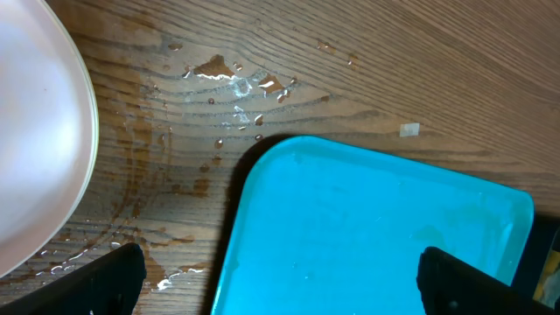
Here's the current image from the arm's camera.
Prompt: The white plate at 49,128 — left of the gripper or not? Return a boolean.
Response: True

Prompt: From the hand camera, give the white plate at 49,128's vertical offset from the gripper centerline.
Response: Up: 0.8 in.

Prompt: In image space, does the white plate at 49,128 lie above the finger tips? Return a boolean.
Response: True.

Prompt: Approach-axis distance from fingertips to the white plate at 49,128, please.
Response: 2.9 in.

